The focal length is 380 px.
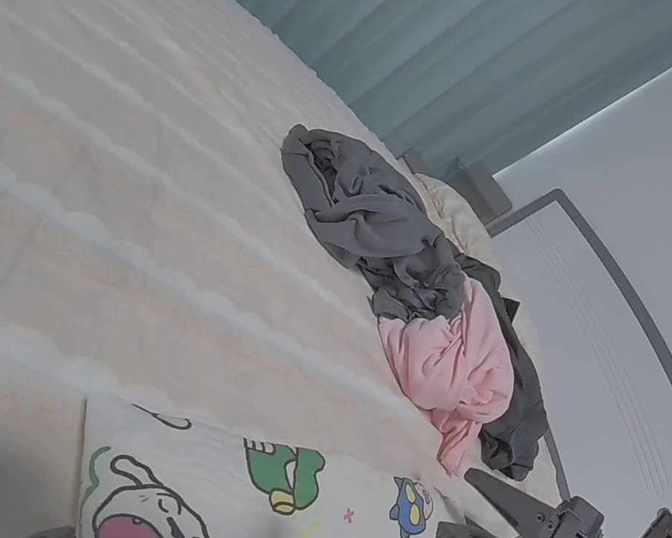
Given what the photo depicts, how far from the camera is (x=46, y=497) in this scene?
89 millimetres

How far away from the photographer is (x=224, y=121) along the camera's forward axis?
0.37 m

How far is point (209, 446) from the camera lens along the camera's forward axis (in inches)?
5.19

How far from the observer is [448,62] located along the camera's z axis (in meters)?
1.44

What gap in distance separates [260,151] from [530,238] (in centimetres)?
138.1

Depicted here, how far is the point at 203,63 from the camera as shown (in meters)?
0.43

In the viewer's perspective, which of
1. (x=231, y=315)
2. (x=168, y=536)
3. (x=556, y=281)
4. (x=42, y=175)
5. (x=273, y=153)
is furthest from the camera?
(x=556, y=281)

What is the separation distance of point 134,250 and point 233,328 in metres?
0.07

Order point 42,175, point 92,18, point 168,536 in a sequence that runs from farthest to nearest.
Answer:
point 92,18
point 42,175
point 168,536

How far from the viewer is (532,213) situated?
5.098ft

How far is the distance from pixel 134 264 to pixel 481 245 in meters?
1.13

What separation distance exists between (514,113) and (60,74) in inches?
70.66

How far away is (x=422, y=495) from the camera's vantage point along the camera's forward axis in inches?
9.24

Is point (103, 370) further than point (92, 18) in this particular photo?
No

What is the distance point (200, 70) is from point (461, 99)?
1.42m

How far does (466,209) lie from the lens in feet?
4.41

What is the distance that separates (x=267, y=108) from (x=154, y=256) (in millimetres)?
372

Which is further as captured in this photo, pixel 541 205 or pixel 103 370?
pixel 541 205

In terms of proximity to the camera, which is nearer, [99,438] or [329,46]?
[99,438]

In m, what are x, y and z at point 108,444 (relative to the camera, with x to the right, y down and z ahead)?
(-0.078, 0.060, 0.108)

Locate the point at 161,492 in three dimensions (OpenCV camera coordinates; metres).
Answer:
(-0.057, 0.074, 0.104)

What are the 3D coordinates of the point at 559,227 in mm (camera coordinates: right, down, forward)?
(868, -184, 1440)

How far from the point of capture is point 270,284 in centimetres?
27.5
